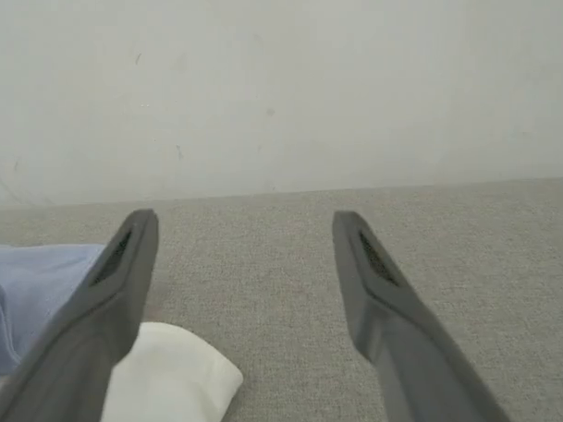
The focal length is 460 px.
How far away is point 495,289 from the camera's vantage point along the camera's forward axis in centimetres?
31.9

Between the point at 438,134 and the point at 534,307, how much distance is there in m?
0.317

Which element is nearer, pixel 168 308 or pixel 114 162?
pixel 168 308

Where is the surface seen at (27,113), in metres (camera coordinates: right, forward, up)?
(-0.323, 0.549, 0.123)

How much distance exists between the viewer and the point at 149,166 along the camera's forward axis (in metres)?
0.596

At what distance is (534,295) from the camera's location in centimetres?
31.1

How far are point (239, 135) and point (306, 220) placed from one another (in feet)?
0.673

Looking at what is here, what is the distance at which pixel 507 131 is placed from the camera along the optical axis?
576 millimetres

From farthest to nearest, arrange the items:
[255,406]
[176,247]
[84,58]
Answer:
[84,58] > [176,247] > [255,406]

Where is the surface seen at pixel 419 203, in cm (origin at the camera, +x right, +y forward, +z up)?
(12.4, 42.5, 0.7)

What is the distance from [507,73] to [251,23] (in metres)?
0.302

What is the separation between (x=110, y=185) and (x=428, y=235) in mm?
424

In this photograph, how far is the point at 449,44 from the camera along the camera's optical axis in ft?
1.685

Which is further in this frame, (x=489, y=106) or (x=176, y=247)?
(x=489, y=106)

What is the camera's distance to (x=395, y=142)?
58.1 cm

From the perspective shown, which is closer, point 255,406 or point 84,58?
point 255,406

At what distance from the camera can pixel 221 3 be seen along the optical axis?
0.478 meters

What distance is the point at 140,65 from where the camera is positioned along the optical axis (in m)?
0.516

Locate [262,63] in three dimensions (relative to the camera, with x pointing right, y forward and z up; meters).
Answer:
(-0.023, 0.519, 0.172)

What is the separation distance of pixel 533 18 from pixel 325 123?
0.254 meters

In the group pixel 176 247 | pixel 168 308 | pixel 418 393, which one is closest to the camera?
pixel 418 393

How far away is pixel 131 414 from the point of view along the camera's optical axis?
214 millimetres
